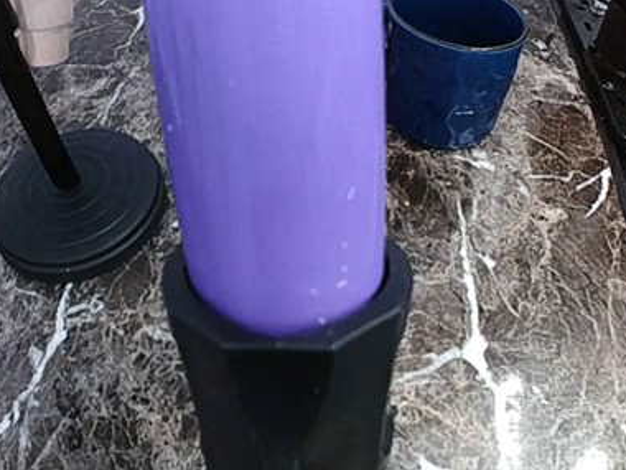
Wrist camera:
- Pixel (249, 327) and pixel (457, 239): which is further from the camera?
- Pixel (457, 239), by depth.
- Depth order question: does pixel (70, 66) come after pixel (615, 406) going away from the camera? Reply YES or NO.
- YES
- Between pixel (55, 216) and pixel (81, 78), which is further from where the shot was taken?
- Pixel (81, 78), by depth.
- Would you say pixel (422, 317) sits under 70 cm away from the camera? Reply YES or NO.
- YES
